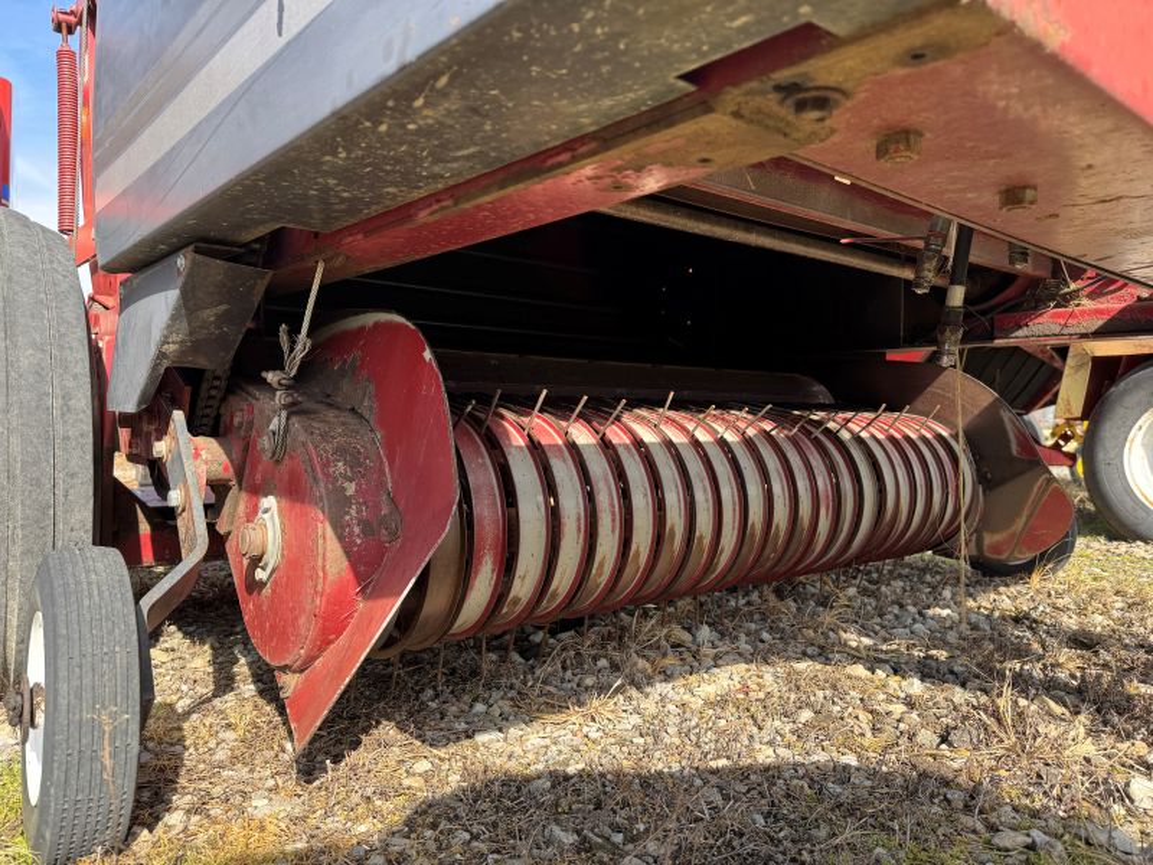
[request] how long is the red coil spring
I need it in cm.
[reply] 42
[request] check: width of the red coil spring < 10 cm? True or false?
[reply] True
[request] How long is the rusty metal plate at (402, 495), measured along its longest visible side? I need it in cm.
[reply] 64
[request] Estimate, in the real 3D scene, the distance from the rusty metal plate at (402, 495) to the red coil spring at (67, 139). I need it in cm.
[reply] 144
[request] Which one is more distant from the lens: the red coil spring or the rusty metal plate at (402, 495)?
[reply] red coil spring
